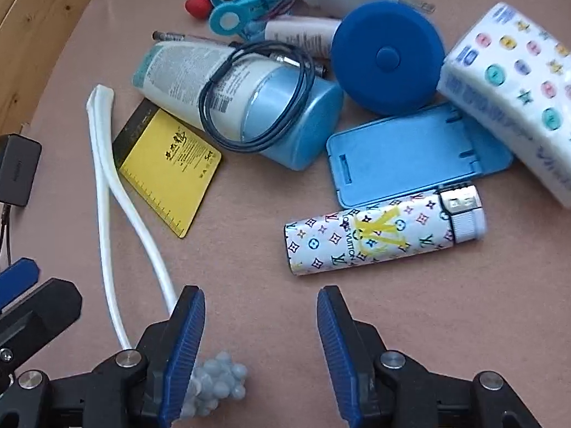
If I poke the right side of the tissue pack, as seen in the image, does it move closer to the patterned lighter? yes
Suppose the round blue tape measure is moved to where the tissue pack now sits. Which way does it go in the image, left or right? right
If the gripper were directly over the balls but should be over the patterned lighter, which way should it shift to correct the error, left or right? right
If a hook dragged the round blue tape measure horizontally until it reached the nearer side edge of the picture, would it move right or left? right
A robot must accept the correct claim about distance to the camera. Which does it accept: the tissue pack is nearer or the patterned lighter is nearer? the tissue pack is nearer
